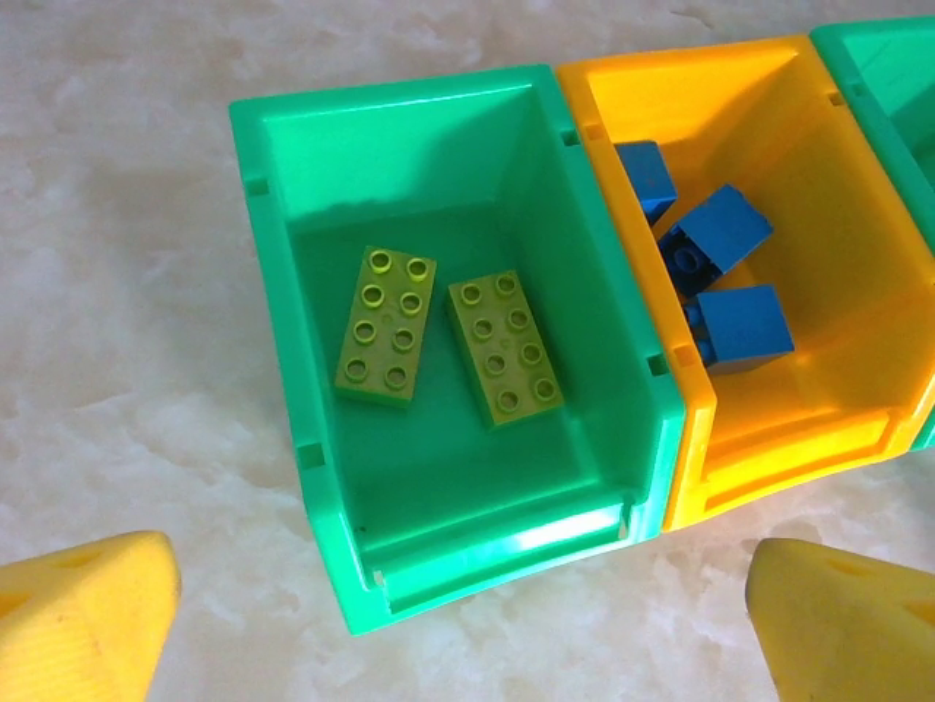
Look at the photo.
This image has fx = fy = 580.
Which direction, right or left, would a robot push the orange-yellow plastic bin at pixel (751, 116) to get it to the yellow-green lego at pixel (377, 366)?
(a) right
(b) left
b
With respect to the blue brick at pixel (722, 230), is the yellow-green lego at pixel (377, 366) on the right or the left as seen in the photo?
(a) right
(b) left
b
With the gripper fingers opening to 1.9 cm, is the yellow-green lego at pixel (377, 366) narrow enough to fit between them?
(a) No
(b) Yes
a
